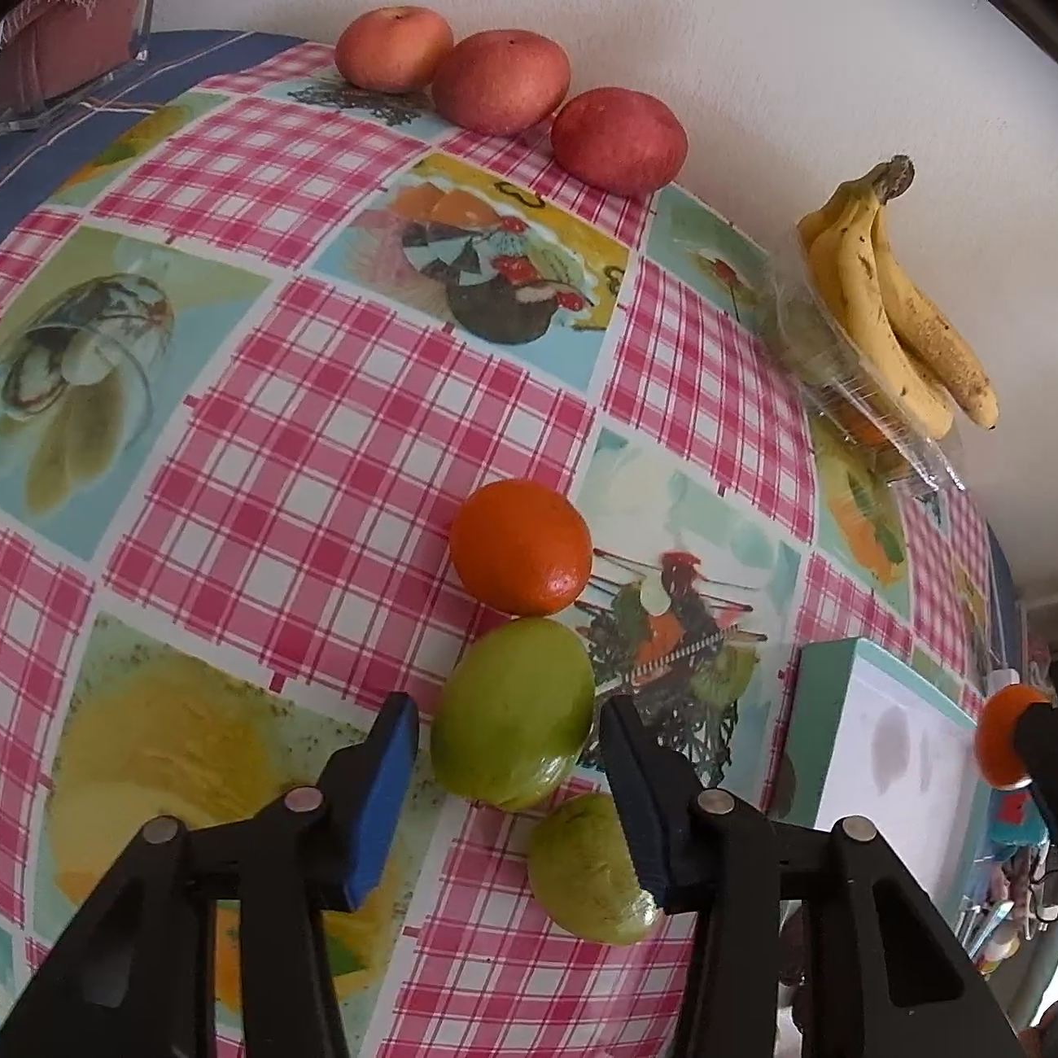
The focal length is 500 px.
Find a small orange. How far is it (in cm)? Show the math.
Location: (520, 557)
Edge pixels: (449, 548), (592, 548)
Apparent size = 592 − 449 = 143 px
True size ≈ 3.8 cm
Distance from the camera = focal length × true size / apparent size = 500 × 3.8 / 143 = 13.3 cm
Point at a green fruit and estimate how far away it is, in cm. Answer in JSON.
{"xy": [512, 715], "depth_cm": 10.8}
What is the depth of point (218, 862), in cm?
6.2
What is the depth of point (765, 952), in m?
0.043
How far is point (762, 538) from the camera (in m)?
0.195
